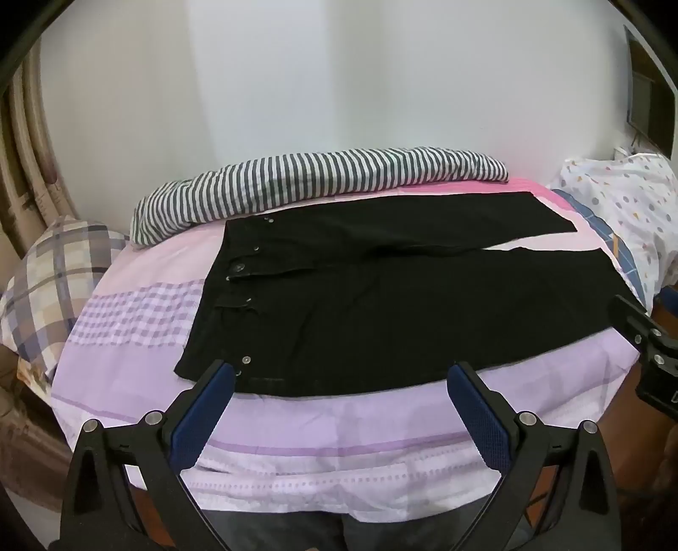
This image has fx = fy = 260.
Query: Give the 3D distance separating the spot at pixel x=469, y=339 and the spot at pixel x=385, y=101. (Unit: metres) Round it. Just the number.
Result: 0.61
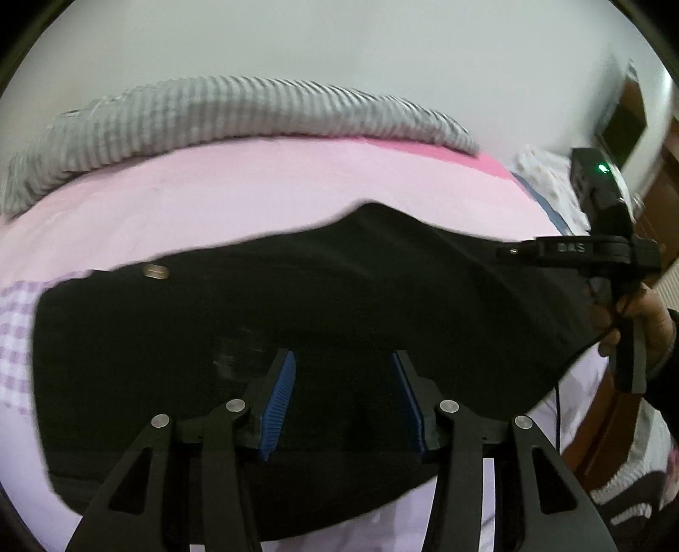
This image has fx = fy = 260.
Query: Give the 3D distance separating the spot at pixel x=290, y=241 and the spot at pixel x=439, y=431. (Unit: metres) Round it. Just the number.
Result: 0.17
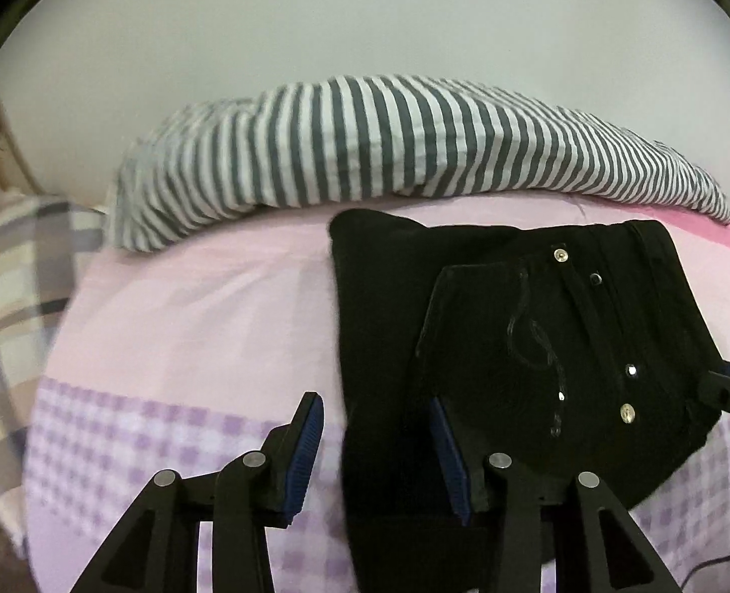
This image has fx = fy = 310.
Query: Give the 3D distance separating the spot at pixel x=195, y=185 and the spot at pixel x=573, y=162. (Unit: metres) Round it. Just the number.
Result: 0.38
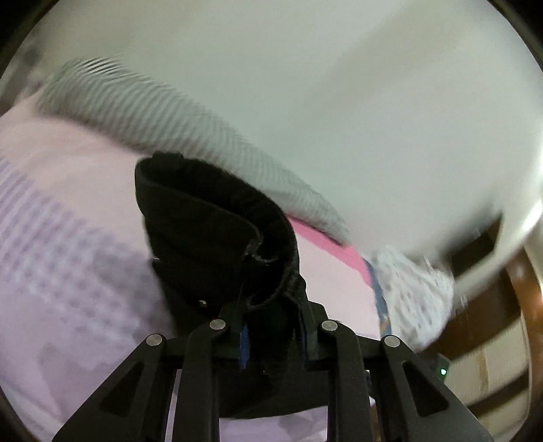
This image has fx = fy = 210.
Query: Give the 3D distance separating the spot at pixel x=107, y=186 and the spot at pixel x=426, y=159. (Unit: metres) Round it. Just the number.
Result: 0.94
